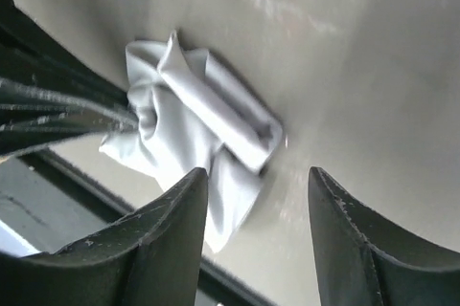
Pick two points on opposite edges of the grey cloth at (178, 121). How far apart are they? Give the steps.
Physical span ~ 9.5 cm
Endpoints: (128, 77), (258, 192)
Apparent span = sqrt((258 - 128)**2 + (192 - 77)**2) = 174 px
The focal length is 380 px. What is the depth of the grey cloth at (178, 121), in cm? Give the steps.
Depth = focal length * physical span / apparent span = 380 * 9.5 / 174 = 20.7 cm
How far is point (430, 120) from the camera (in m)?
0.147
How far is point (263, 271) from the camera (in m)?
0.237
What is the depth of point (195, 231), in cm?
11.8
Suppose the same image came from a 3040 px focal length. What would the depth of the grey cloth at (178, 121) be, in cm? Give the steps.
Depth = focal length * physical span / apparent span = 3040 * 9.5 / 174 = 166.0 cm
